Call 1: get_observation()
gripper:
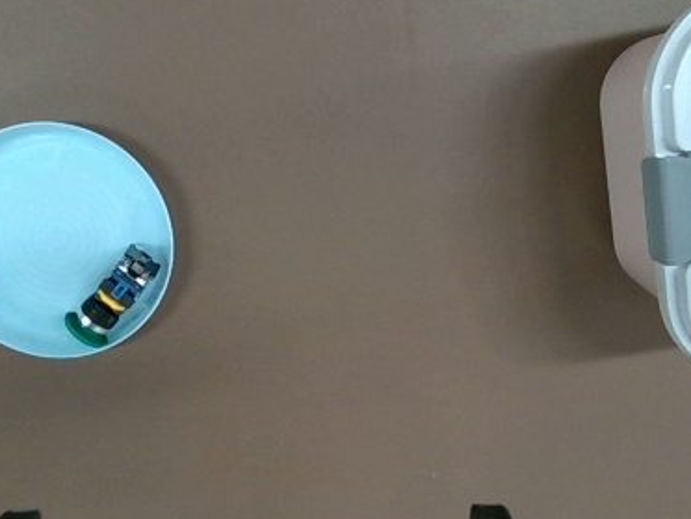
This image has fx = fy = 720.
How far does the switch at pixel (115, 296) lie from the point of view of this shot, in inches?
about 21.0 inches
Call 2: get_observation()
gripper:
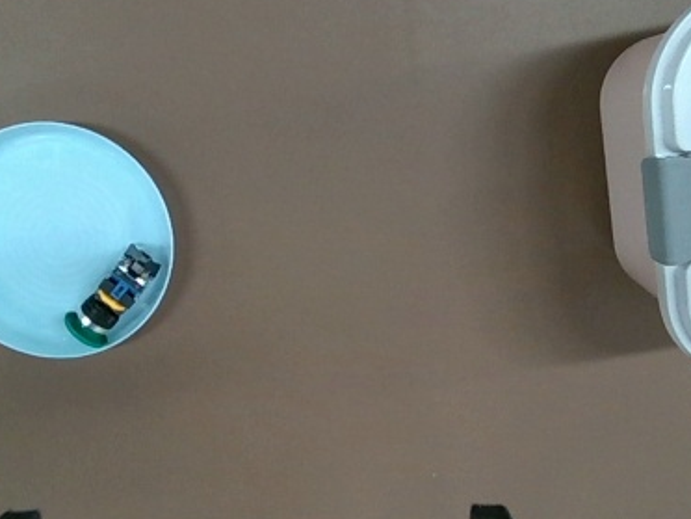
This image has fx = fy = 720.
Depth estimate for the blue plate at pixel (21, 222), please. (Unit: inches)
about 21.7 inches
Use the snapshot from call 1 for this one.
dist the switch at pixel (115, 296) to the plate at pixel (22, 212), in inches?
about 4.1 inches
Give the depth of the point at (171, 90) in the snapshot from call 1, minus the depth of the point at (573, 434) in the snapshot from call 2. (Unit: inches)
-3.4 inches
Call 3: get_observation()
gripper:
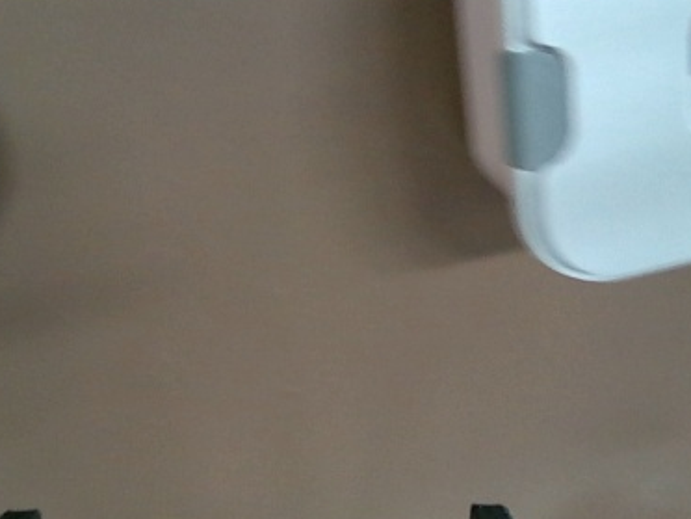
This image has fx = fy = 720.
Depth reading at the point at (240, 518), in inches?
about 24.9 inches
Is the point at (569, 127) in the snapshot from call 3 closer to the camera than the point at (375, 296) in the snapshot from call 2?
yes
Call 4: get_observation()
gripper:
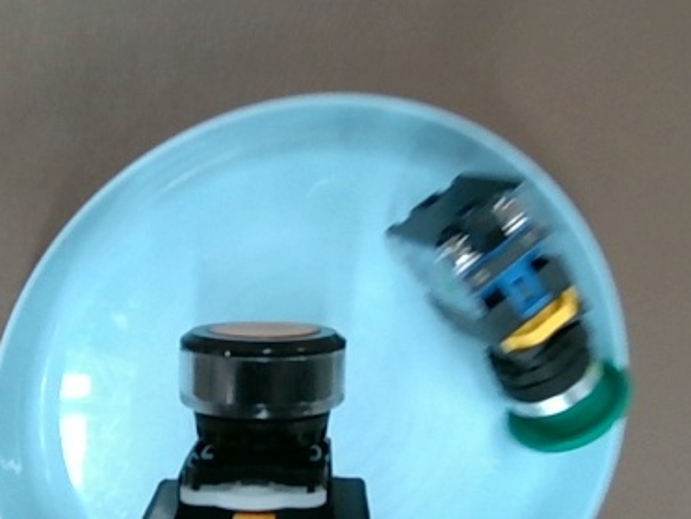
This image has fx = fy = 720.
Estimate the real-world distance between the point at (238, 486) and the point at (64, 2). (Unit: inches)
about 5.1 inches
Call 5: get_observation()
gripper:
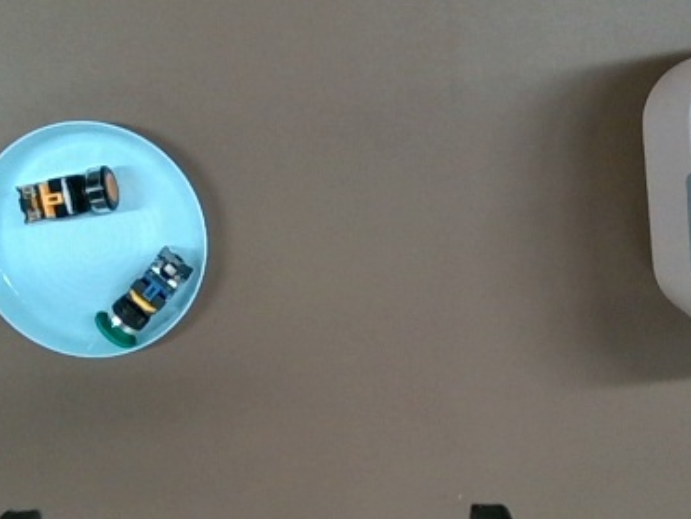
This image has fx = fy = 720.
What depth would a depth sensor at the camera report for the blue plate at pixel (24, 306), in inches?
about 22.5 inches
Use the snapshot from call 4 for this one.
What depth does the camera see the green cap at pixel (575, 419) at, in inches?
about 8.2 inches
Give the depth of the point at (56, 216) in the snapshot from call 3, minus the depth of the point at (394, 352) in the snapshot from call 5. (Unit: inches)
-3.4 inches
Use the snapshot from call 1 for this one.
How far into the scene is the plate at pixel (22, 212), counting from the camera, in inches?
about 21.7 inches
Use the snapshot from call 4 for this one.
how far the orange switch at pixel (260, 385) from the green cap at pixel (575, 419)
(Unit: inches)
about 4.3 inches
